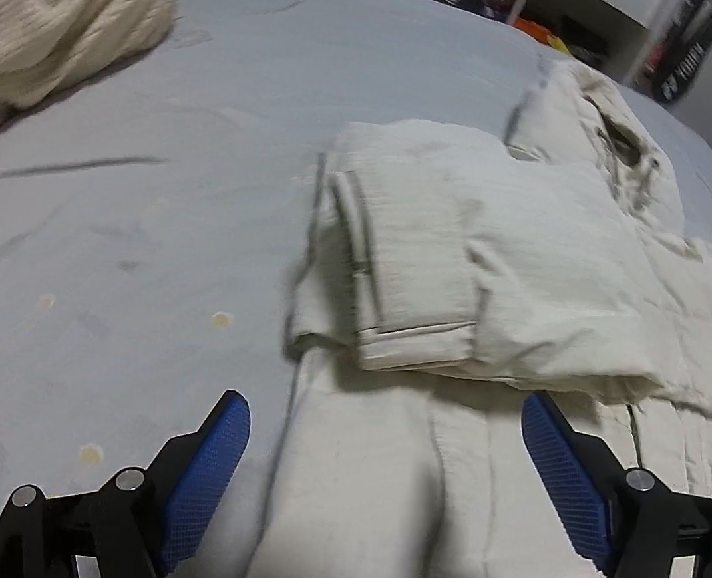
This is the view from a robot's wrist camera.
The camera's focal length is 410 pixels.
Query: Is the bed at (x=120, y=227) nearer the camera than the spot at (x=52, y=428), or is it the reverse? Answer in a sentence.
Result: The spot at (x=52, y=428) is closer.
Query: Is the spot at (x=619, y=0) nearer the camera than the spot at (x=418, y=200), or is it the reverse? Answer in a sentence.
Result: The spot at (x=418, y=200) is closer.
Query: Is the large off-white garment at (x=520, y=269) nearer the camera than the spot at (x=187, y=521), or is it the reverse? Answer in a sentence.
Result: The spot at (x=187, y=521) is closer.
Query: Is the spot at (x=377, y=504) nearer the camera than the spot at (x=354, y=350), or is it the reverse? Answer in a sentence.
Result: The spot at (x=377, y=504) is closer.
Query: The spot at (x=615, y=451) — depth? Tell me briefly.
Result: Around 22.6 cm.
